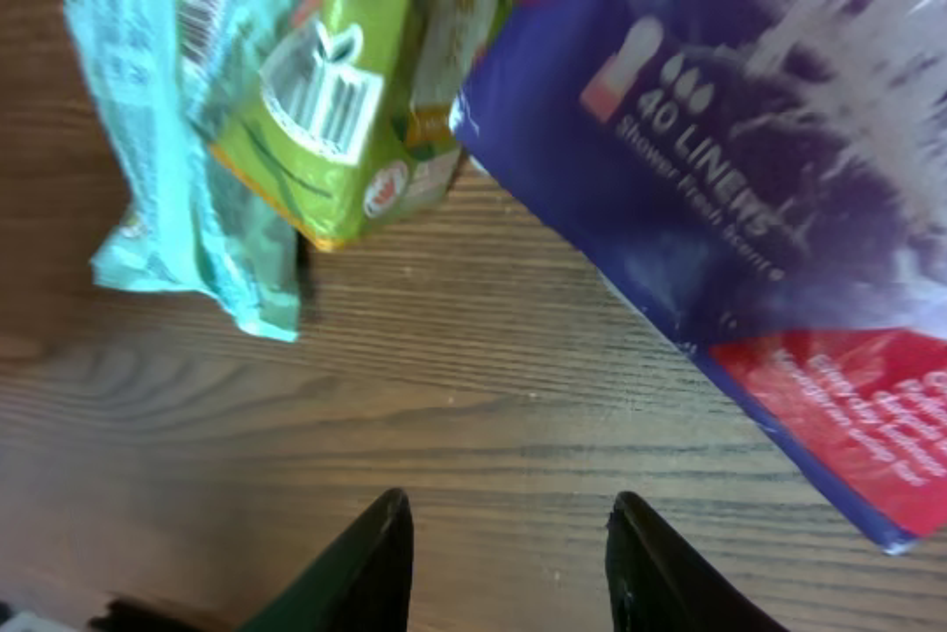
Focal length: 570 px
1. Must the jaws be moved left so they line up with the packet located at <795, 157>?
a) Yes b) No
b
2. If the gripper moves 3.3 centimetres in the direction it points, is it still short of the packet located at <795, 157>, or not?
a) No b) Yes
a
